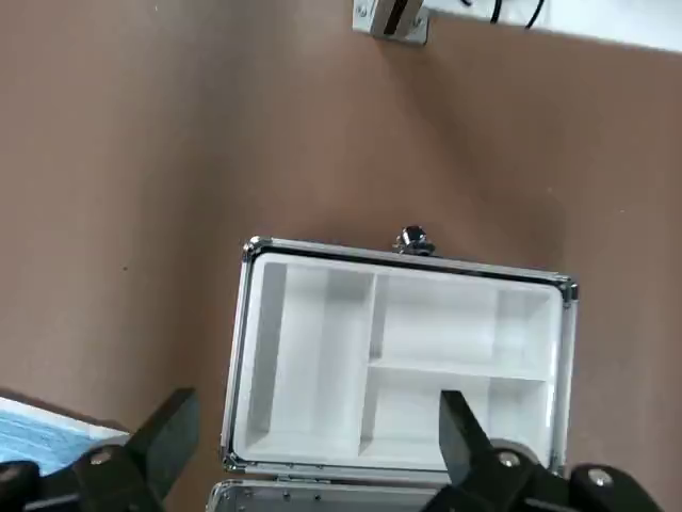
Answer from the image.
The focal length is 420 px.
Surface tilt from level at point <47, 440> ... 4 degrees
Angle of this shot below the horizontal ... 82 degrees
